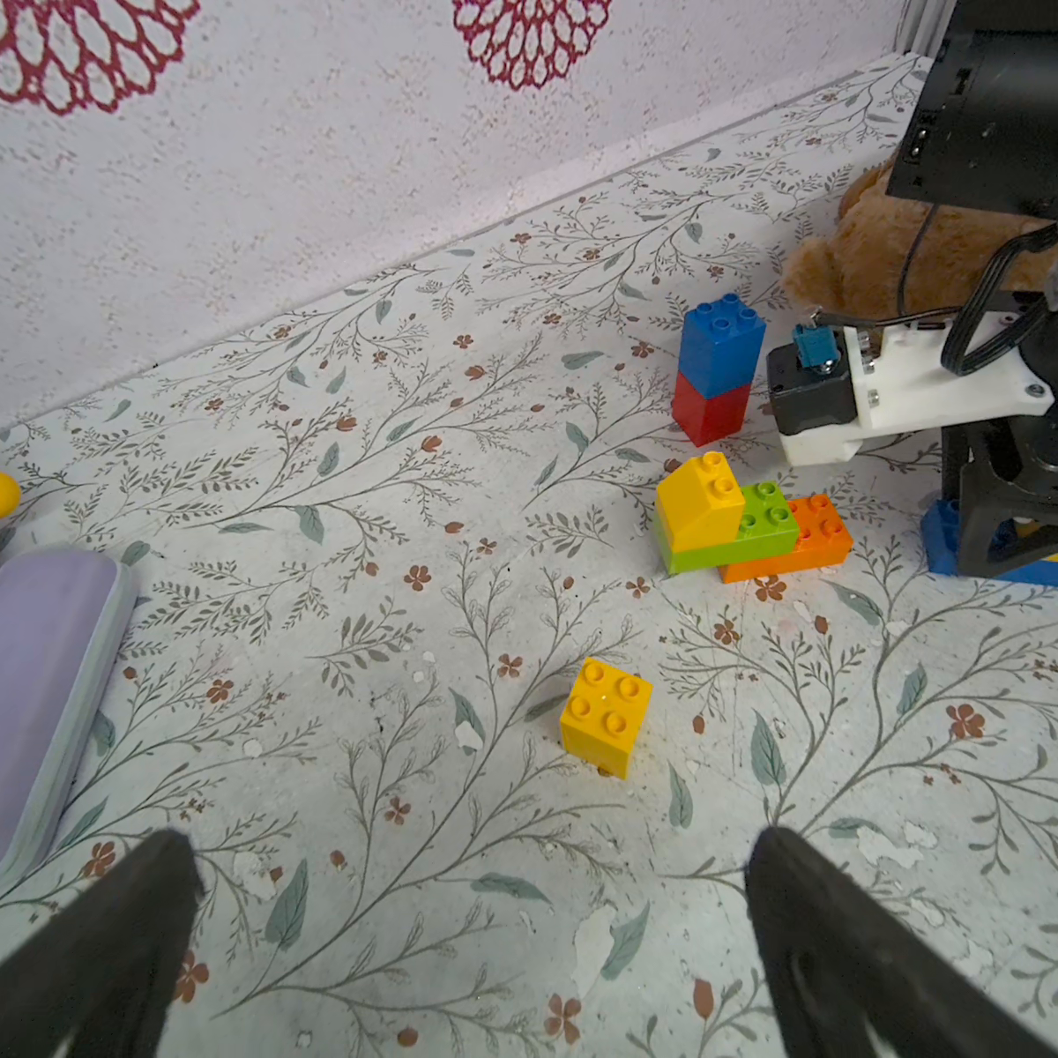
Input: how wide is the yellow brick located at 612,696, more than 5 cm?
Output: No
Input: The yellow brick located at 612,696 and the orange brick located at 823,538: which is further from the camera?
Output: The orange brick
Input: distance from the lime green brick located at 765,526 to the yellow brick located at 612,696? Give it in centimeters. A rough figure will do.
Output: About 11 cm
